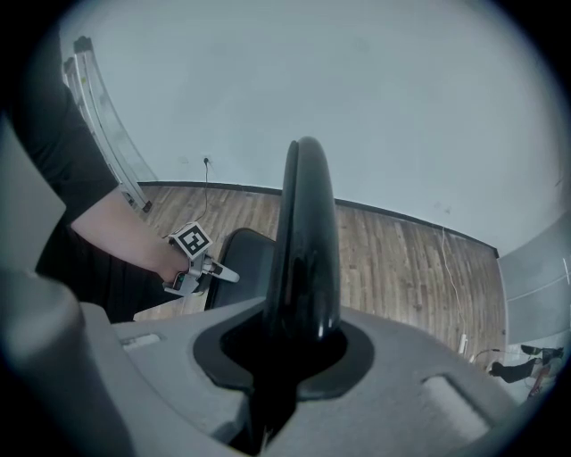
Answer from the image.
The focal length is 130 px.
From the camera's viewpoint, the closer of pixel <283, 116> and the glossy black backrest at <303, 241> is the glossy black backrest at <303, 241>.
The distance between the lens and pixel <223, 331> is 55 mm.
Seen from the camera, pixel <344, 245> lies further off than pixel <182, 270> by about 833 mm.
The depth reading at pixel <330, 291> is 65 mm.
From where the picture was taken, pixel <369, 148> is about 733 mm away.
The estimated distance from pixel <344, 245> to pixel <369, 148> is 757 mm.
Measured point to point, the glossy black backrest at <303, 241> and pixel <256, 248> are 344 mm apart.
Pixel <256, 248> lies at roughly 401 mm from the camera.
